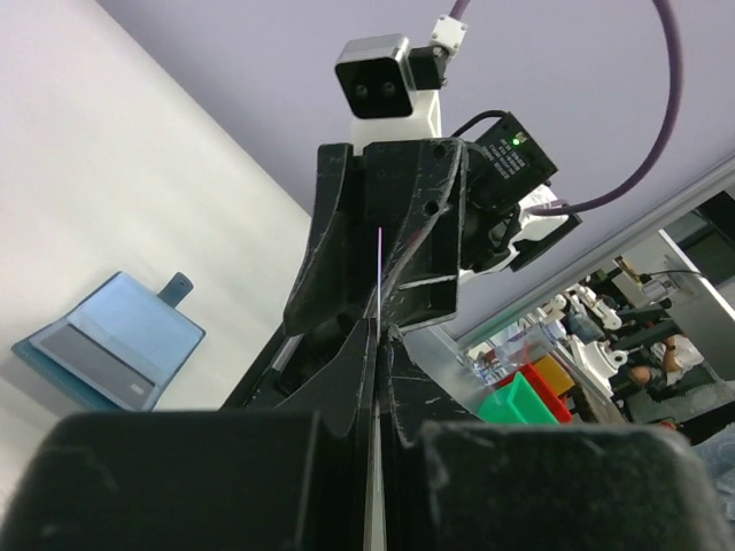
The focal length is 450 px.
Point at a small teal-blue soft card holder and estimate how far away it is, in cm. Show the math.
Pixel: (110, 344)
Opposite edges: (88, 296), (158, 397)
Apparent size = √((158 - 88)² + (397 - 296)²) = 123 px
Physical size ≈ 11.1 cm
Depth = focal length × physical size / apparent size = 450 × 11.1 / 123 = 40.6 cm
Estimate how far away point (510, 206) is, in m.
0.318
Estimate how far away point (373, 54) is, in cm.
24.9
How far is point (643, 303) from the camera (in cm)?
93.9
